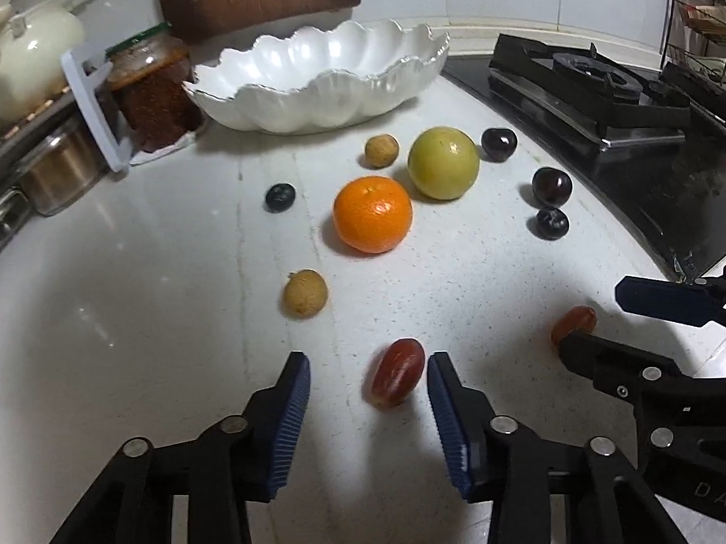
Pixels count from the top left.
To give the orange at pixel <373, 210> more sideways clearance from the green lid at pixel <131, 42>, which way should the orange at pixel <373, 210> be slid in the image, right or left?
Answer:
right
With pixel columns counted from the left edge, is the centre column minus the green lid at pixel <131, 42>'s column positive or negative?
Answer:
positive
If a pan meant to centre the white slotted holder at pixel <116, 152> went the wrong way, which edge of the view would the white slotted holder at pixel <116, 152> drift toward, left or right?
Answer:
left
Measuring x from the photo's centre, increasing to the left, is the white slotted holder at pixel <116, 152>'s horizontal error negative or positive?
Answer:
positive
